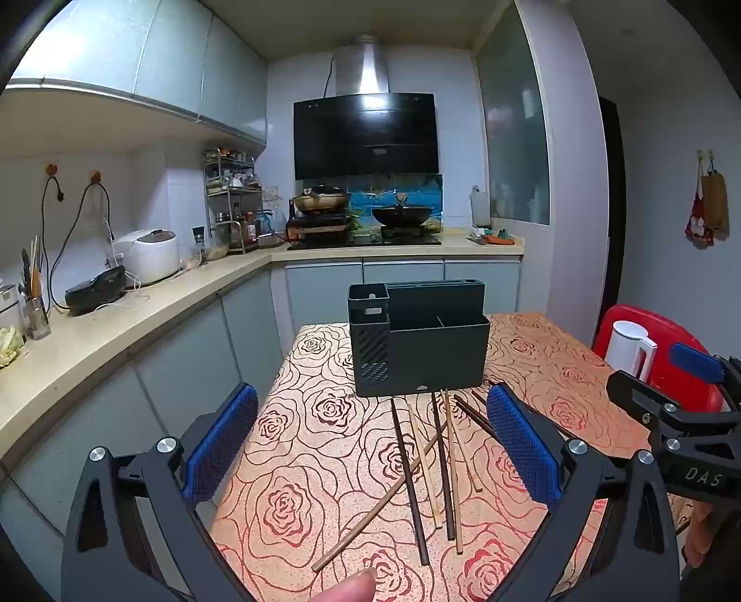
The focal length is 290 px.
Operator: how wide would u say the dark utensil holder at column 417, row 337 is
Tell me briefly.
Robot: Best guess: 8.0 inches.
